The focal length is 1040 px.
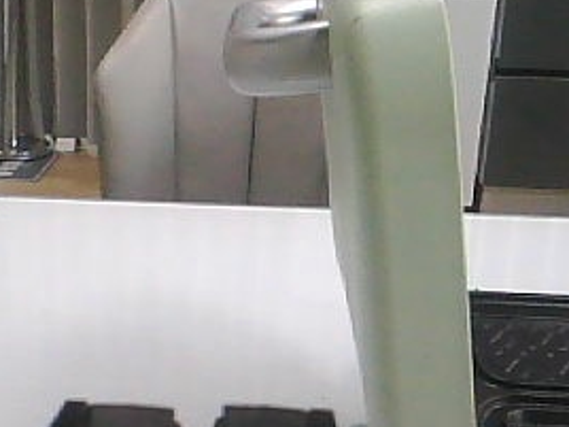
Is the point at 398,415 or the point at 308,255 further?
the point at 308,255

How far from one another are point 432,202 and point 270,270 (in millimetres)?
475

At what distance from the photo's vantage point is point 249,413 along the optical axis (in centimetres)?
10.8

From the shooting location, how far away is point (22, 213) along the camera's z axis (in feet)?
2.925

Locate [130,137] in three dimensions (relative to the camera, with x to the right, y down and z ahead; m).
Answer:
(-0.232, -0.115, 1.558)

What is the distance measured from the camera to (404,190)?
0.314 metres

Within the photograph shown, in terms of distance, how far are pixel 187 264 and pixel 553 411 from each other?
0.379m

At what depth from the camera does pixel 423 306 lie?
12.77 inches

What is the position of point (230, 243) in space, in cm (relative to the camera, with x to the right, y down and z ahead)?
(-4.4, 2.4, 84.4)

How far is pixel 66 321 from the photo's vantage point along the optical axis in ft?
2.211

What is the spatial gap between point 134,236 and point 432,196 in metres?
0.556

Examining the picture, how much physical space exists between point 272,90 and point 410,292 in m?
0.090

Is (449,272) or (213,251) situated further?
(213,251)

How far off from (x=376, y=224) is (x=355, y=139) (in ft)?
0.087

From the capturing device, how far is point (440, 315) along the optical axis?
325 millimetres

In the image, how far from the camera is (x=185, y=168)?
64.60 inches

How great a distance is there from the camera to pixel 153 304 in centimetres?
70.9

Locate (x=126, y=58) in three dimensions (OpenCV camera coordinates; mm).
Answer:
(-235, -230, 1540)

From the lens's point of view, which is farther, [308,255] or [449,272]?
[308,255]

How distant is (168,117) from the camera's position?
160.7 cm

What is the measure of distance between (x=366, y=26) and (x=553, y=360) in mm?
272
